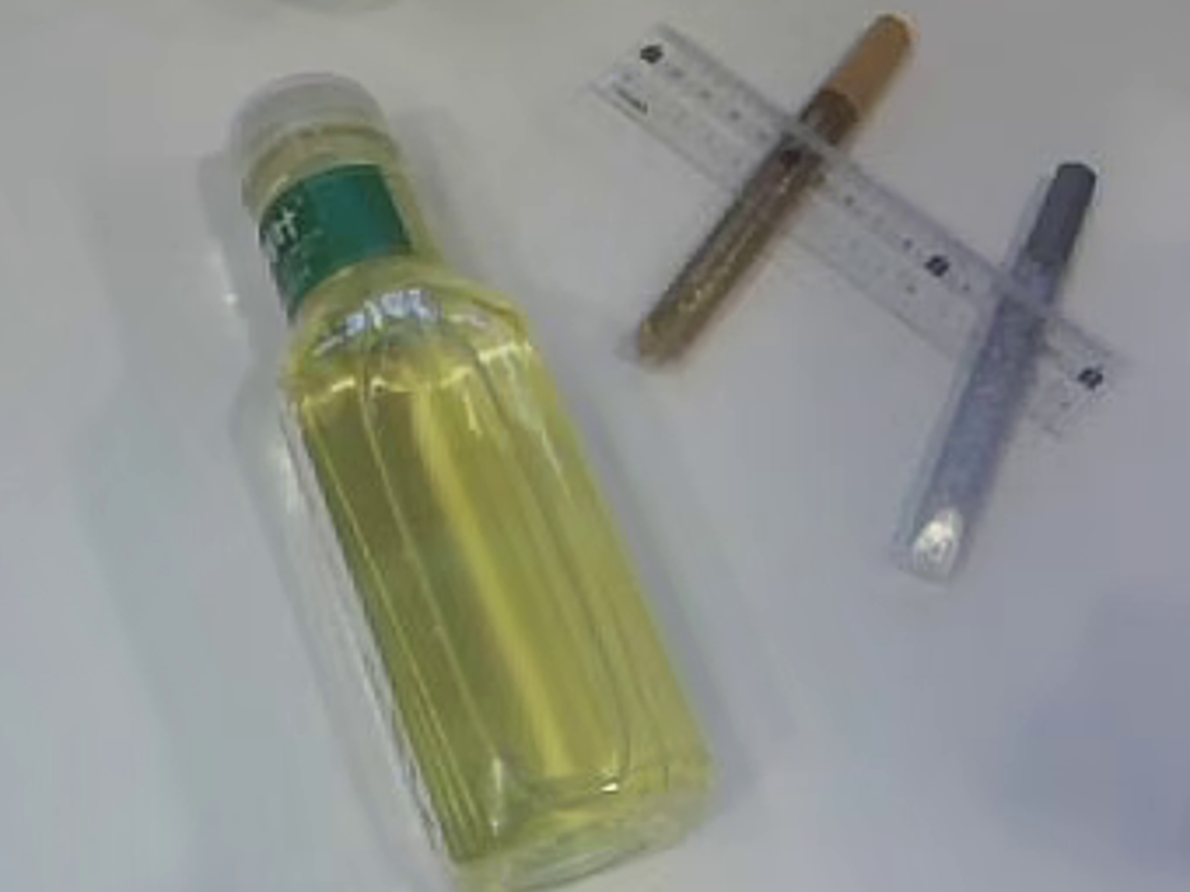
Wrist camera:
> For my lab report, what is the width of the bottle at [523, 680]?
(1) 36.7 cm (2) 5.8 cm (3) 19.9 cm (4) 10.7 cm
(2) 5.8 cm
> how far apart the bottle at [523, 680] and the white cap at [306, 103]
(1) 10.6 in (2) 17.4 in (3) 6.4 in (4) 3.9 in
(3) 6.4 in
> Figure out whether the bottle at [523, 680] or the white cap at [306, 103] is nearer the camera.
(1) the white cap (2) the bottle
(2) the bottle
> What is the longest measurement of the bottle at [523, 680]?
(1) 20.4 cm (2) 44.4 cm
(1) 20.4 cm
